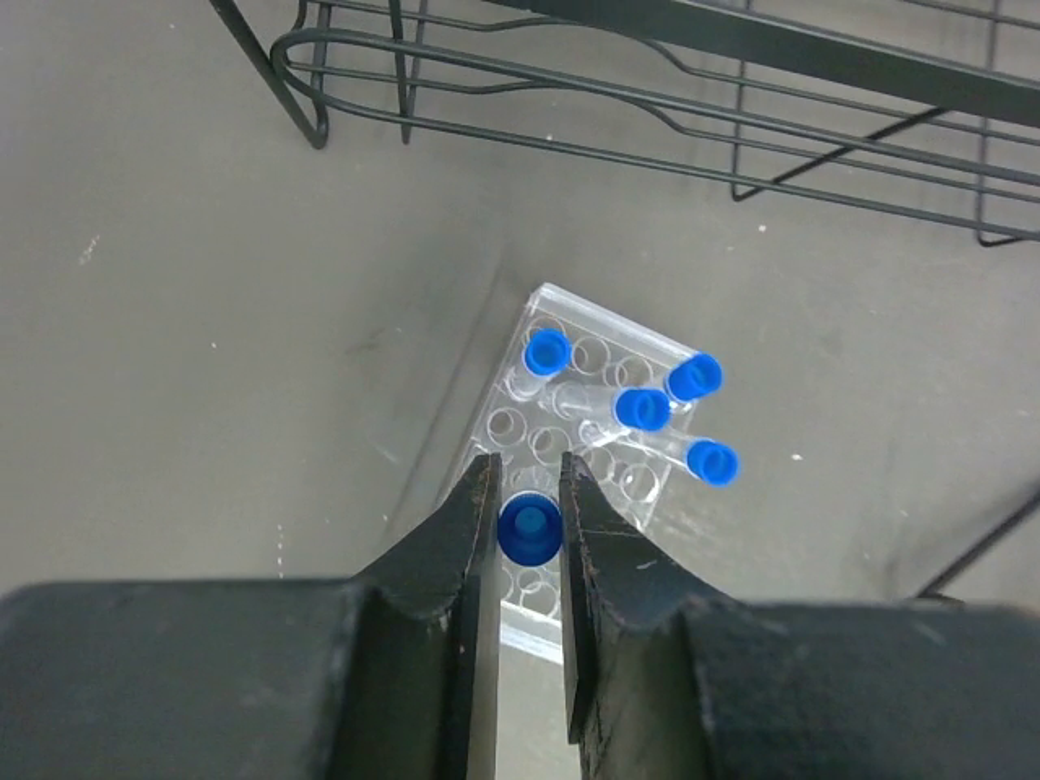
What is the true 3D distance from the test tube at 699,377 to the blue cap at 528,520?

100mm

